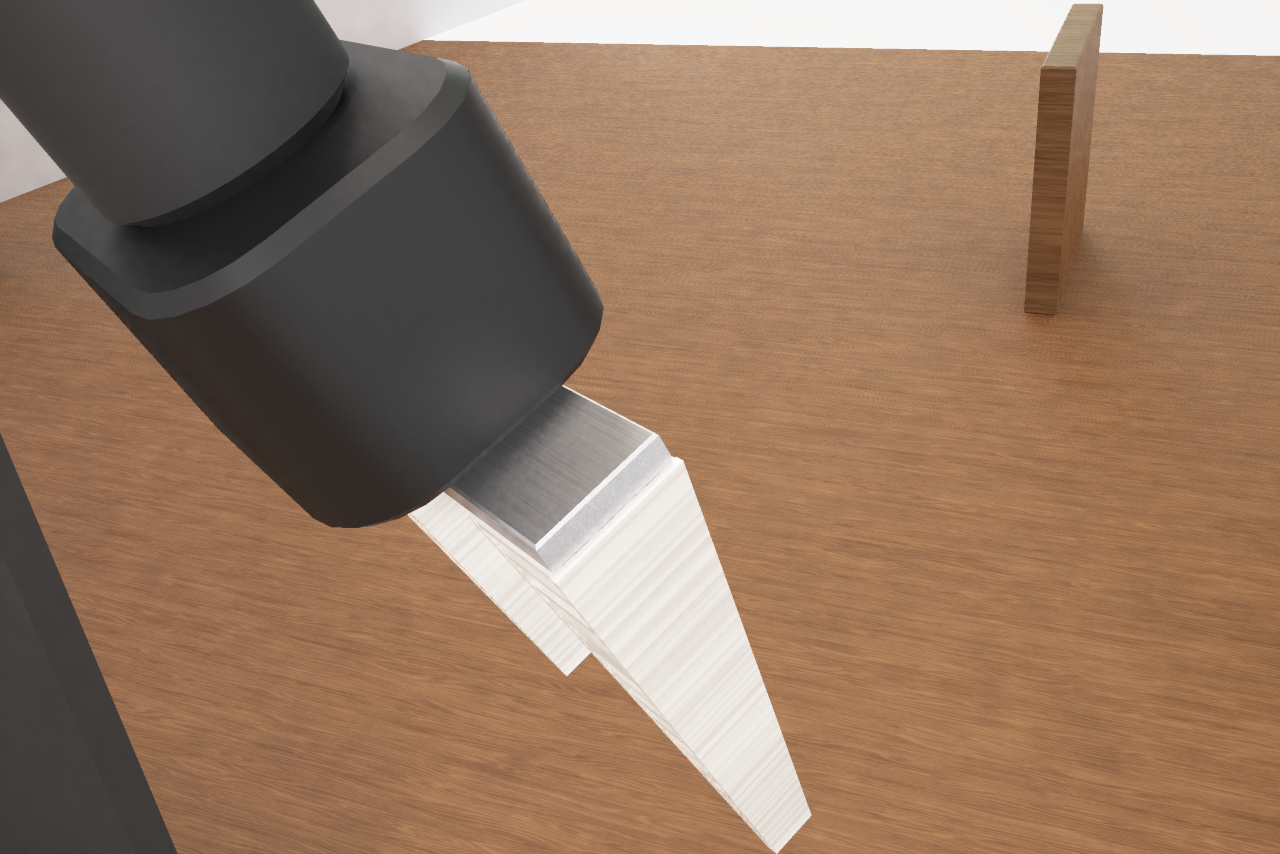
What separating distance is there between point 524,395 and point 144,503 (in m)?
2.31

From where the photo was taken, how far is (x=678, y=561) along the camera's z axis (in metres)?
0.19

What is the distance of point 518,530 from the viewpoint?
0.578ft

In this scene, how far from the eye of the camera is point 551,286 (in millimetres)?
189

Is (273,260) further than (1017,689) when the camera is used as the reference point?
No

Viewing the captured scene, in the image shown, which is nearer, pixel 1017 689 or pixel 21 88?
pixel 21 88

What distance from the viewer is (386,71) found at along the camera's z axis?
0.620ft

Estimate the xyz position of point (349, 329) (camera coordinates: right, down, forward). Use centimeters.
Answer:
(-3.9, -1.3, 17.1)

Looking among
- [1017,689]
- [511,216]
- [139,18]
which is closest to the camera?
[139,18]

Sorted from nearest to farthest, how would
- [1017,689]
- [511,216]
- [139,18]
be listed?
1. [139,18]
2. [511,216]
3. [1017,689]

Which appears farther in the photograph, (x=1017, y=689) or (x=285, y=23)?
(x=1017, y=689)

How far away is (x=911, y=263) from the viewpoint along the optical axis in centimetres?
286.5

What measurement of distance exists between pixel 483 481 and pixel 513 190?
4.2 centimetres

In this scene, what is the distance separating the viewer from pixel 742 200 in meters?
3.27

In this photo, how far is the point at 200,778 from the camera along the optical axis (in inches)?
67.79

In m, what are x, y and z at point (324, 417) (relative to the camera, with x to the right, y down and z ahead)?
(-0.043, -0.001, 0.175)

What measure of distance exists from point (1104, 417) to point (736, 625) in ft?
7.22

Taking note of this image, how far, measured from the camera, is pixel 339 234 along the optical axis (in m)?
0.17

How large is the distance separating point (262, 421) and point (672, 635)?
0.07 meters

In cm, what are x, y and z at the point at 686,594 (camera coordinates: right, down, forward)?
(0.7, 2.6, 19.7)

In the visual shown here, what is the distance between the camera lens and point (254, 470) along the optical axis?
238.1cm

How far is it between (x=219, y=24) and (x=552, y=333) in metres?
0.06

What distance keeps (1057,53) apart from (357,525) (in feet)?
8.11
